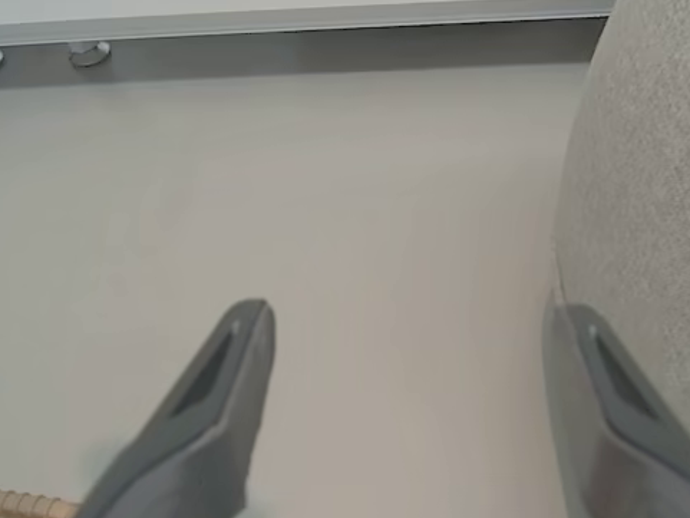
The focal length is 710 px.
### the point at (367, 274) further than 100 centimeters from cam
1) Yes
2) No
2

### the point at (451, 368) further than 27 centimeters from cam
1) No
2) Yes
2

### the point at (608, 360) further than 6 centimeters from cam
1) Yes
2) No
1

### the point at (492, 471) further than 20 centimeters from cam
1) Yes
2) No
1

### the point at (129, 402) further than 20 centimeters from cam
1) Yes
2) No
1

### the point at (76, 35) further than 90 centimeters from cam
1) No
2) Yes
1

